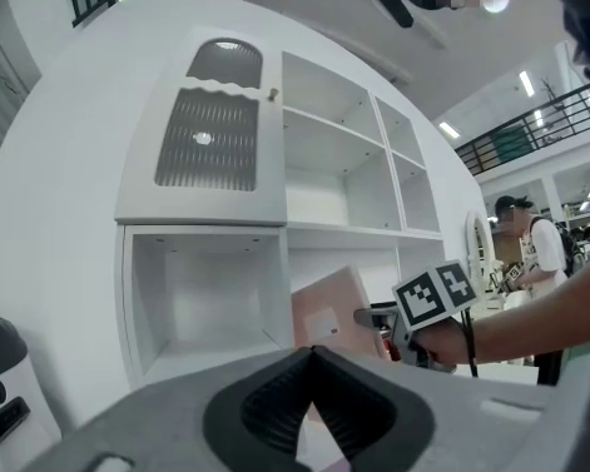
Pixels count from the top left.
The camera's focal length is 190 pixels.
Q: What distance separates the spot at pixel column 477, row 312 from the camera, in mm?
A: 950 millimeters
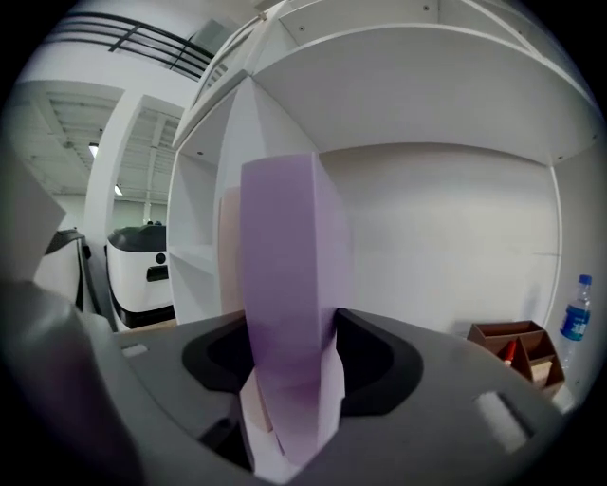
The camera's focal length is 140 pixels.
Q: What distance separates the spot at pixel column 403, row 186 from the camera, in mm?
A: 272 millimeters
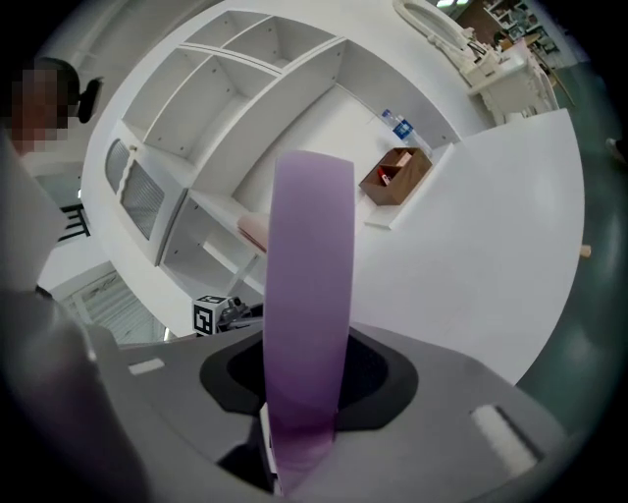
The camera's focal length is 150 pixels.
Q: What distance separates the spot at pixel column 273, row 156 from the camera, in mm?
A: 548 millimeters
